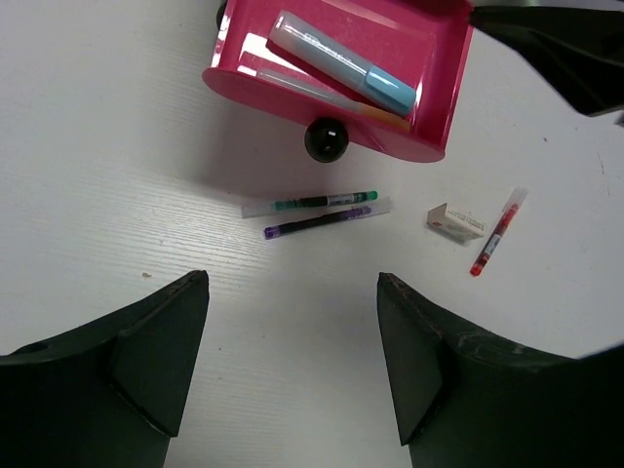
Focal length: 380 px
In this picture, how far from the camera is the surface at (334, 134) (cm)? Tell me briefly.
Looks like 25.5 cm.
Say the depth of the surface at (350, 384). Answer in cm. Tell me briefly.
The surface at (350, 384) sits about 35.3 cm away.
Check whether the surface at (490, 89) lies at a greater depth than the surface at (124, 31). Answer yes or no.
yes
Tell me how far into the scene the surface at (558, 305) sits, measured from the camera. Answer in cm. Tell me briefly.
The surface at (558, 305) sits about 46.1 cm away.
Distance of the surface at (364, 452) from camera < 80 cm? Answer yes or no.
yes
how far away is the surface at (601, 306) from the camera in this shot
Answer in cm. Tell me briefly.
48.6 cm from the camera.
